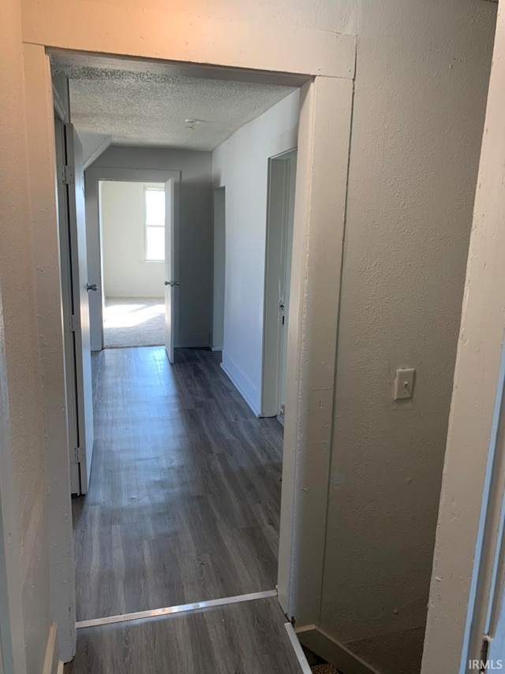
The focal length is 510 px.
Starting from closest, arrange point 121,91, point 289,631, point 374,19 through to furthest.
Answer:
point 374,19 < point 289,631 < point 121,91

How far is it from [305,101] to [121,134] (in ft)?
12.5

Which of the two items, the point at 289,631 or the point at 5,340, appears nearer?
the point at 5,340

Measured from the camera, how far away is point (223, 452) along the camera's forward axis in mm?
3635

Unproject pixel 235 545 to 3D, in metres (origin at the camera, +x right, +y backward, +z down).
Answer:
(-0.09, -2.61, 1.08)

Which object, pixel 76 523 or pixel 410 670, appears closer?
pixel 410 670

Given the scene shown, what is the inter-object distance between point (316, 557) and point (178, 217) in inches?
178

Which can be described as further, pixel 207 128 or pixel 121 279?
pixel 121 279

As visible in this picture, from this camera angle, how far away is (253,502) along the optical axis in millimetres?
3025

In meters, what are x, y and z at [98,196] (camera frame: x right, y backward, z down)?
(-1.82, -5.96, -1.66)

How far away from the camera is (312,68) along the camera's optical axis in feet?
5.33

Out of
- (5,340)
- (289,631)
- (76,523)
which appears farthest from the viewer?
(76,523)

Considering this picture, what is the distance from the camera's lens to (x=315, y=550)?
1986mm

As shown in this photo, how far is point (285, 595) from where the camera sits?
2.07 m

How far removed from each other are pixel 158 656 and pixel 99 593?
469 millimetres

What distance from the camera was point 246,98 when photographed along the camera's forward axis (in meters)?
3.46

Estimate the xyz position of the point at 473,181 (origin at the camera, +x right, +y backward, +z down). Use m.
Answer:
(0.81, -1.86, -0.57)

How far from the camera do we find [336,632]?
209cm

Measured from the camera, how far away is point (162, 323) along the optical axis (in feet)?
25.8

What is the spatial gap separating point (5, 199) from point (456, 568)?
3.96 ft

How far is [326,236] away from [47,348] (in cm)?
99

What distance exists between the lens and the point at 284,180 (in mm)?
3924

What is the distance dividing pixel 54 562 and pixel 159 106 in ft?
10.3
